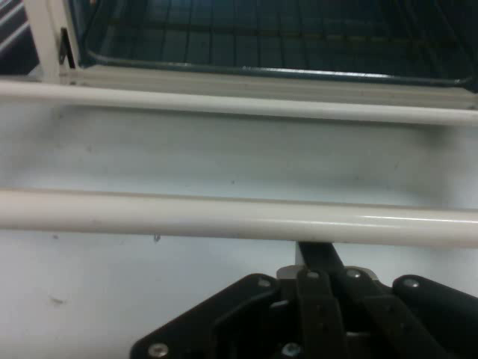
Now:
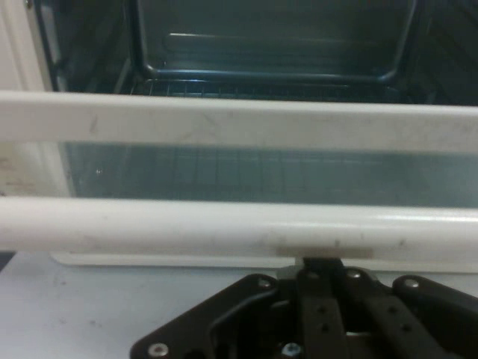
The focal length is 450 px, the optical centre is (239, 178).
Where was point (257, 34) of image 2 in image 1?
out of view
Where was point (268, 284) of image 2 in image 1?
on the gripper
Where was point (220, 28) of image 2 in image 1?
out of view
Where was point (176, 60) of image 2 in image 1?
out of view
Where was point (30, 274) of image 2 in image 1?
[22, 108]
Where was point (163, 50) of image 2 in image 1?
out of view
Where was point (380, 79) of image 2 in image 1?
out of view
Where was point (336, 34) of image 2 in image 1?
out of view
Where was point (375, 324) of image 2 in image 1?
on the gripper
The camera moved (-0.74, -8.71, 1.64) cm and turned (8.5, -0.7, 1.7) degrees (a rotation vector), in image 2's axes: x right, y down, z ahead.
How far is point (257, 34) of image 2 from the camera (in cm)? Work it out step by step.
Match in image 1: out of view, so can't triangulate
Depth by eye ≈ 60.2 cm
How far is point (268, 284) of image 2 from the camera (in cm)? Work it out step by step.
Match in image 1: it moves with the camera, so can't triangulate
Depth by eye ≈ 13.1 cm
